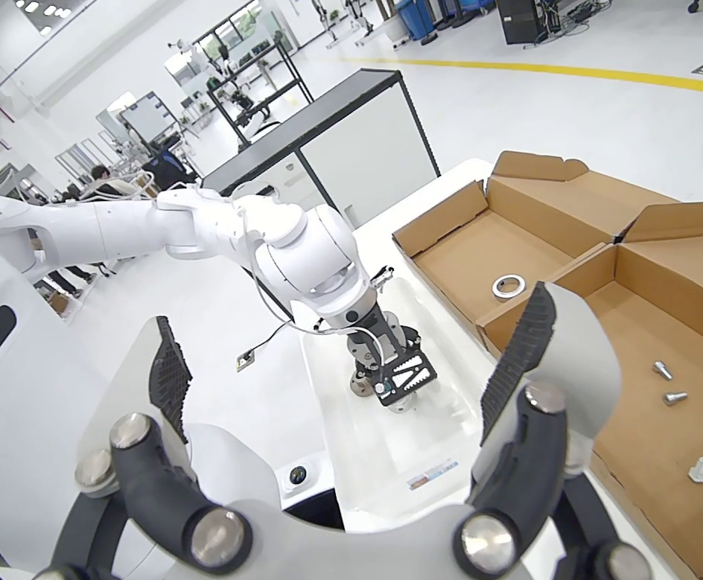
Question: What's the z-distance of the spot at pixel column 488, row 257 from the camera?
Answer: 0.651m

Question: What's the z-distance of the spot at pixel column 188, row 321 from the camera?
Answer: 2.881m

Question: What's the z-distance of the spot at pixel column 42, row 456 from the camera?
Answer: 0.330m

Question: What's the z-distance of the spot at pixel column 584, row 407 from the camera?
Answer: 0.076m

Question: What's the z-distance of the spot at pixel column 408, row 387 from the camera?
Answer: 0.383m

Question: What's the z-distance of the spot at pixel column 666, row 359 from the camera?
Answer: 0.394m

